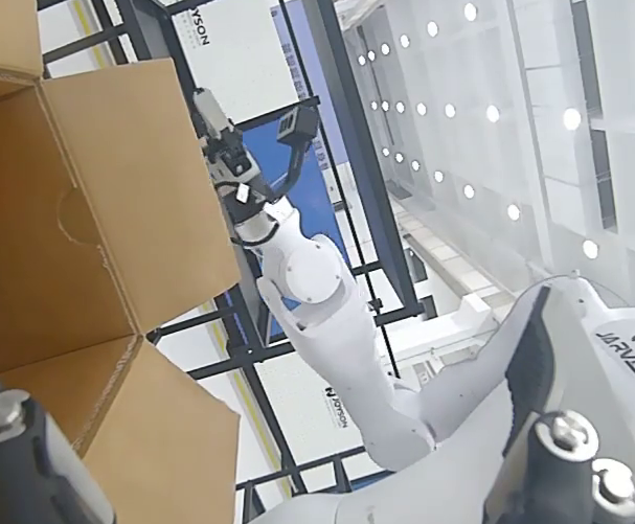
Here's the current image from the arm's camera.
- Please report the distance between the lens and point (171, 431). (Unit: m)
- 0.375 metres
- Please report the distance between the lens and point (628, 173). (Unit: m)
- 5.270 metres
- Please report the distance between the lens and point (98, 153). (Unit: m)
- 0.421 metres
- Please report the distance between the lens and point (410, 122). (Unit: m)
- 7.500 metres
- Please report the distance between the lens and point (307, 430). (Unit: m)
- 3.464 metres
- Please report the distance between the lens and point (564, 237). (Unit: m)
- 6.337 metres
